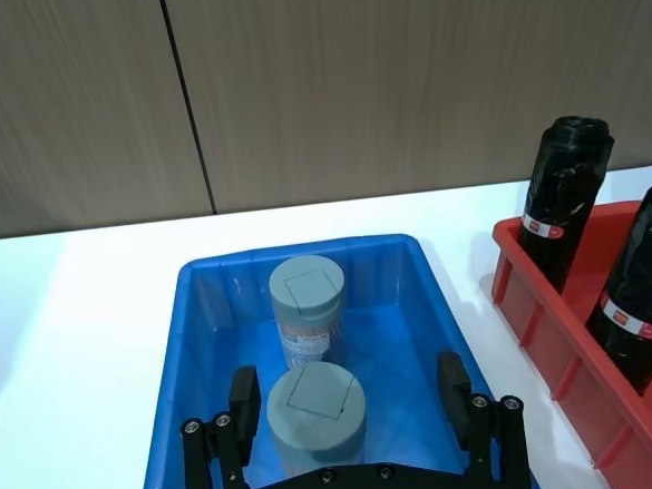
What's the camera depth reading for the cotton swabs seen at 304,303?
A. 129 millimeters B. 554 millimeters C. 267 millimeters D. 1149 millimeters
C

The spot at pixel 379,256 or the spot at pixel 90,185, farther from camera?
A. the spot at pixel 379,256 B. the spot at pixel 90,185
B

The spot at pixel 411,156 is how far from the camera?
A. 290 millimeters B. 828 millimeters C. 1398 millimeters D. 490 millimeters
D

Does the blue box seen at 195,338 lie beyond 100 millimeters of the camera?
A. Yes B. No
A

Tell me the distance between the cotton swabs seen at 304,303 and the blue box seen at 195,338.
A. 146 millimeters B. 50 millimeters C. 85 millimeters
C

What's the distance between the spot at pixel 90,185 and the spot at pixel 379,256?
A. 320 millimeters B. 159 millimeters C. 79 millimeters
A

